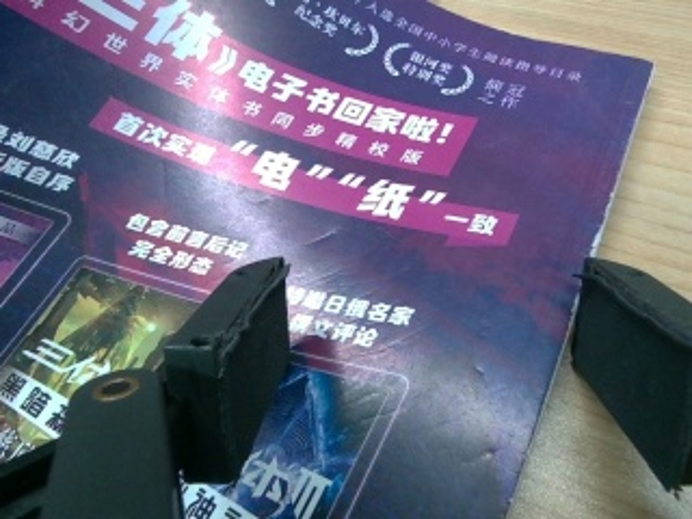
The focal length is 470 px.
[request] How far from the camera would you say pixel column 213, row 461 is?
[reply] 0.066 m
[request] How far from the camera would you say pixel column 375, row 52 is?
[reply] 0.154 m
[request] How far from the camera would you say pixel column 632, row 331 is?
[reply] 0.068 m
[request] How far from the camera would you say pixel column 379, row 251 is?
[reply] 0.113 m
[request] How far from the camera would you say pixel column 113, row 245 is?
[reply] 0.130 m
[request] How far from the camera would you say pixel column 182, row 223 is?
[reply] 0.130 m
